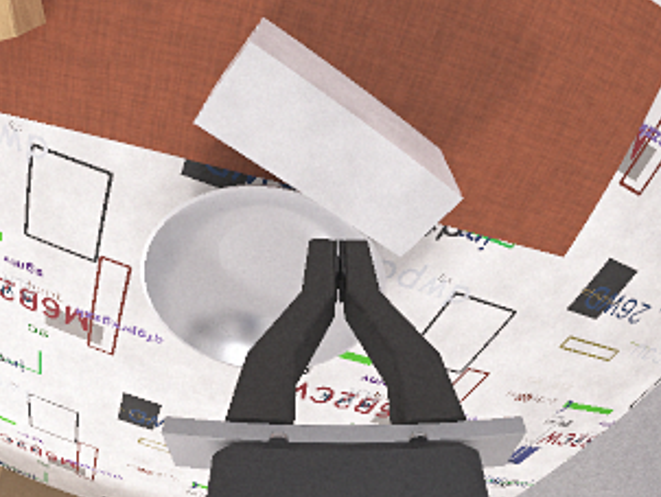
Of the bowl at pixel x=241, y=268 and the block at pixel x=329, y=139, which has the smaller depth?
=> The block.
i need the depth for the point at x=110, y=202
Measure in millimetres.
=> 367 mm from the camera.
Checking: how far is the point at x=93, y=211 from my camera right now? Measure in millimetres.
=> Around 372 mm.
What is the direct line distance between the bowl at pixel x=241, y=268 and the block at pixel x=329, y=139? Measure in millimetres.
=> roughly 173 mm
